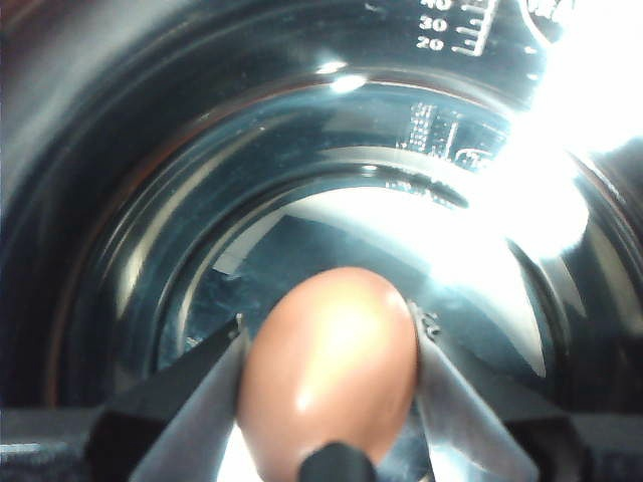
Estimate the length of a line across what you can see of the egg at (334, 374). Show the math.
Physical size ≈ 4.2 cm
Edges: (242, 374), (416, 374)
Apparent size = 416 − 242 = 174 px
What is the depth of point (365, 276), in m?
0.12
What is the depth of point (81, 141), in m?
0.12
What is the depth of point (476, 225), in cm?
16.9
